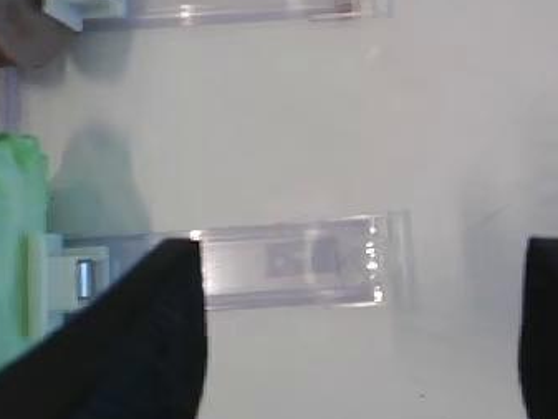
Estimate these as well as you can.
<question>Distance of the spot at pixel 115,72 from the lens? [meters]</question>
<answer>~0.370 m</answer>
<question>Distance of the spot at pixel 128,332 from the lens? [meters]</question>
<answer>~0.093 m</answer>
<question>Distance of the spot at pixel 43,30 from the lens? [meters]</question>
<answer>~0.331 m</answer>
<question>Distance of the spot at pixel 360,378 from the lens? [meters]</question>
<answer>~0.347 m</answer>
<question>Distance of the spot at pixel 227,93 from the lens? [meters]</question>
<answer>~0.362 m</answer>
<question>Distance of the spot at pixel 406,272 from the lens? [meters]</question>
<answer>~0.346 m</answer>
